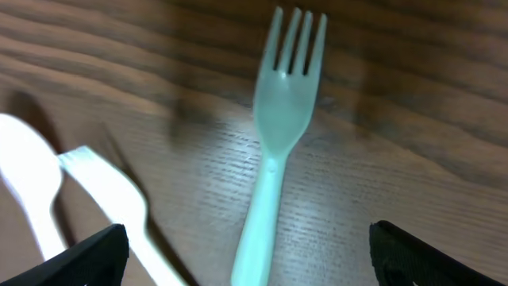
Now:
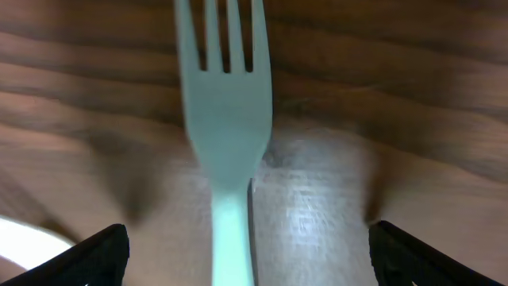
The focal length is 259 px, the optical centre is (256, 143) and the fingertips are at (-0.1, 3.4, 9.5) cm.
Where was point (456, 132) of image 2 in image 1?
[438, 137]
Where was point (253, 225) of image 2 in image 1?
[282, 189]
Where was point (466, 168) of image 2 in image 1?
[444, 166]
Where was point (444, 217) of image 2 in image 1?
[424, 204]
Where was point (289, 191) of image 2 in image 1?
[312, 168]
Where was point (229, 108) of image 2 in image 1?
[285, 98]
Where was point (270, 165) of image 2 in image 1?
[302, 144]
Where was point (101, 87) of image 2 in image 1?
[197, 72]
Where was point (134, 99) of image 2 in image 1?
[218, 84]
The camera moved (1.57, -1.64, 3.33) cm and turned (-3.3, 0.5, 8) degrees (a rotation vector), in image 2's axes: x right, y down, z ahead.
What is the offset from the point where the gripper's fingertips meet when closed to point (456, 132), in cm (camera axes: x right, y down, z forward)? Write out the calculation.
Same point in image 1: (438, 137)
Lens distortion: small
Without the rotation = (438, 137) rotated by (3.3, -0.5, -8) degrees = (432, 97)
Disparity in y = 97 - 132 = -35 px
Pixels from centre = 97 - 143 = -46 px
Depth = (focal length · move down - pixels from centre · move ahead) / disparity = (259 · (-1.64) - (-46) · 3.33) / (-35) = (-424.76 - (-153.18)) / (-35) = -271.58 / (-35) = 7.8 cm
Right of the camera = (x - centre x) · depth / focal length = (456 - 256) · 7.8 / 259 = 6.0 cm
Down from the camera = (y - centre y) · depth / focal length = (132 - 143) · 7.8 / 259 = -0.3 cm
From the fingertips = (right, down, depth) - fingertips = (6.0, -0.3, 7.8) - (-0.1, 3.4, 9.5) = (6.1, -3.7, -1.7) cm
If I closed now, would that point be between the fingertips? no
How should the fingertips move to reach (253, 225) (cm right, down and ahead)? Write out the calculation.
Same point in image 1: (282, 189)
Lens distortion: small
Without the rotation = (282, 189) rotated by (3.3, -0.5, -8) degrees = (285, 170)
Disparity in y = 170 - 225 = -55 px
Pixels from centre = 170 - 143 = 27 px
Depth = (focal length · move down - pixels from centre · move ahead) / disparity = (259 · (-1.64) - 27 · 3.33) / (-55) = (-424.76 - 89.91) / (-55) = -514.67 / (-55) = 9.4 cm
Right of the camera = (x - centre x) · depth / focal length = (253 - 256) · 9.4 / 259 = -0.1 cm
Down from the camera = (y - centre y) · depth / focal length = (225 - 143) · 9.4 / 259 = 3.0 cm
From the fingertips = (right, down, depth) - fingertips = (-0.1, 3.0, 9.4) - (-0.1, 3.4, 9.5) = (0.0, -0.4, -0.1) cm
If I closed now, would that point be between the fingertips? yes
